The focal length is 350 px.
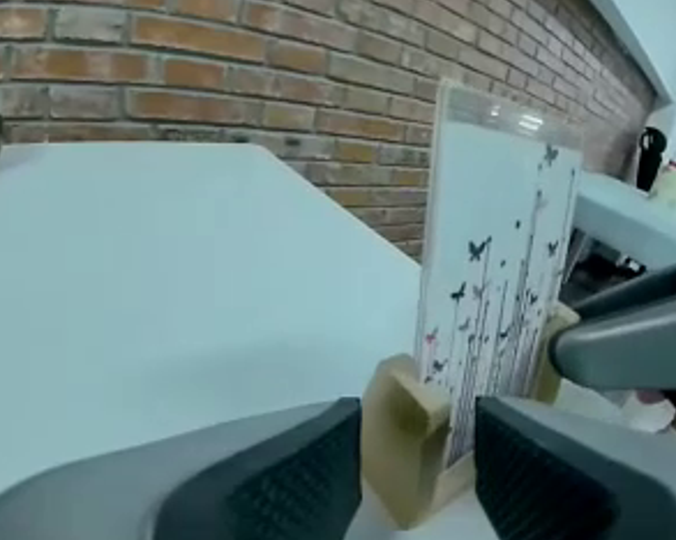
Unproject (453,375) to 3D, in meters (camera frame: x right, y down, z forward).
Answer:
(0.037, 0.036, 0.112)

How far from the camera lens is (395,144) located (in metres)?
0.822

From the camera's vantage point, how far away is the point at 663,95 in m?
1.480

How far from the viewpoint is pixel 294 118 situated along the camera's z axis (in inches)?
26.47

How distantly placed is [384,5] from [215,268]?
0.680m

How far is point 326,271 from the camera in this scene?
26.8 cm

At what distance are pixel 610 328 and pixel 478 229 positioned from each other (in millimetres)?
64

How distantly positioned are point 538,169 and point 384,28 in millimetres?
719

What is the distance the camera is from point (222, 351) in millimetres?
182

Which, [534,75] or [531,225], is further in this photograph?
[534,75]

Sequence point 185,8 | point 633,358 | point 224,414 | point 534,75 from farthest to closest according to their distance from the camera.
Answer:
point 534,75, point 185,8, point 224,414, point 633,358

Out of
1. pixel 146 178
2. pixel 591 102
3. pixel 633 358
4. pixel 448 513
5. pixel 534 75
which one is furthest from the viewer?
pixel 591 102

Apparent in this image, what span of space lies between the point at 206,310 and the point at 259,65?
548 mm

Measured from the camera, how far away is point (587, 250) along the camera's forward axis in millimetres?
2024

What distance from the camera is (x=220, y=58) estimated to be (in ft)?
1.805

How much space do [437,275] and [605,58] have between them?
1.759 m

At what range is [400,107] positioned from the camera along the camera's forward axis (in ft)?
2.529

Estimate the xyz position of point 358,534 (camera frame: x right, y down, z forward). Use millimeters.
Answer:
(3, 93, 111)

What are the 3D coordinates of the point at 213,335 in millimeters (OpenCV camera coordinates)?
(-67, 35, 192)

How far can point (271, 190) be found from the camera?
1.311 ft

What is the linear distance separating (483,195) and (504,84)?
41.37 inches

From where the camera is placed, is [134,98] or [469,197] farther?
[134,98]

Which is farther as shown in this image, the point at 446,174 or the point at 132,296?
the point at 132,296
